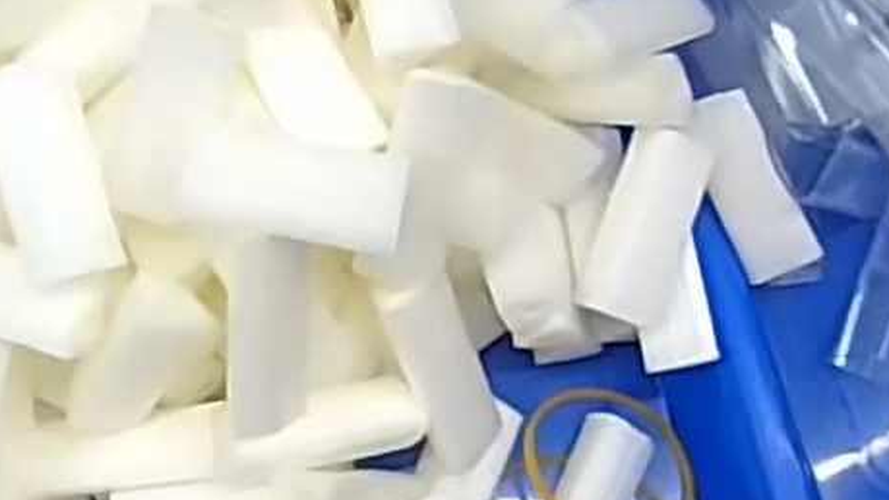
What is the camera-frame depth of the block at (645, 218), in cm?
30.0
